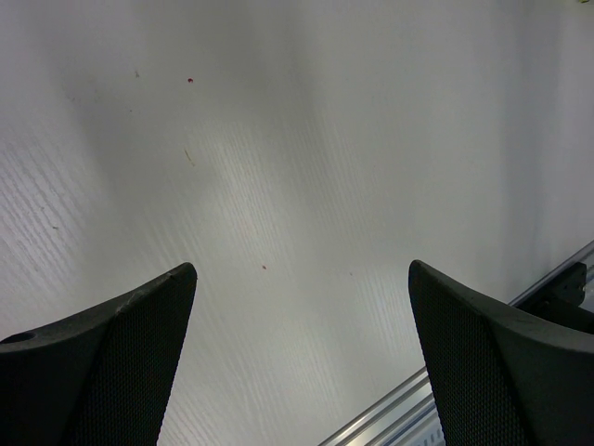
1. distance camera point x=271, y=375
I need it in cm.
30.4 centimeters
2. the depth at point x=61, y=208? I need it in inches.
8.0 inches
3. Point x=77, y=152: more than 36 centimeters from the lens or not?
no
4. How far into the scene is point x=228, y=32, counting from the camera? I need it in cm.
21.9 centimeters
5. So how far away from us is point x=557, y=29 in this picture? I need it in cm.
35.6 centimeters
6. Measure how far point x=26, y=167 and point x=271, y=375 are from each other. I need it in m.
0.228 meters
